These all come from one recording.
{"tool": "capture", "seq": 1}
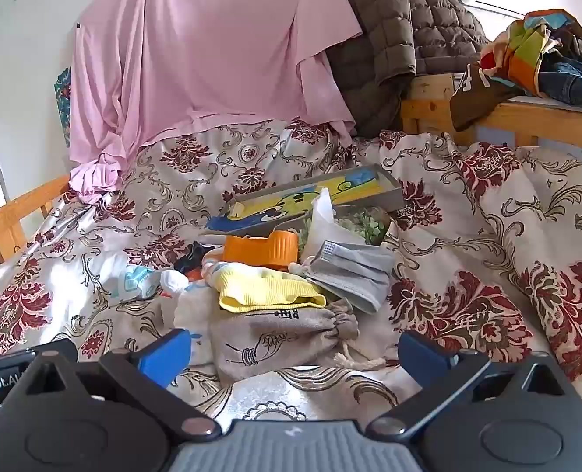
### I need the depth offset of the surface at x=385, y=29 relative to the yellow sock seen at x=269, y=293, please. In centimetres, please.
Relative to the yellow sock seen at x=269, y=293, the surface at x=385, y=29 is further back by 46 centimetres.

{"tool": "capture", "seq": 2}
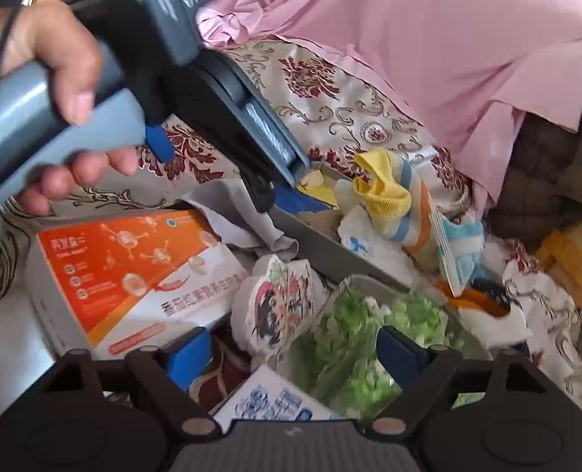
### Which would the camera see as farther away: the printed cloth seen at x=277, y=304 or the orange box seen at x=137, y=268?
Comparing the orange box seen at x=137, y=268 and the printed cloth seen at x=277, y=304, the more distant object is the printed cloth.

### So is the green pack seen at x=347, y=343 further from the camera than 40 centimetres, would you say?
no

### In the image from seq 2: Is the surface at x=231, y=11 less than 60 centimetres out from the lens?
no

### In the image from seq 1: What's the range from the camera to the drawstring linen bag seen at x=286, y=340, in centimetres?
The drawstring linen bag seen at x=286, y=340 is at a depth of 30 centimetres.

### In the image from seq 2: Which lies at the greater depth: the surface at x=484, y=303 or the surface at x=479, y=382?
Between the surface at x=479, y=382 and the surface at x=484, y=303, the one that lies farther from the camera is the surface at x=484, y=303.

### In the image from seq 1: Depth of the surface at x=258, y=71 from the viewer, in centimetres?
Measured from the camera, the surface at x=258, y=71 is 119 centimetres away.

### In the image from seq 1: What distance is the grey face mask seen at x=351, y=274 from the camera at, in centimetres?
The estimated depth of the grey face mask seen at x=351, y=274 from the camera is 34 centimetres.

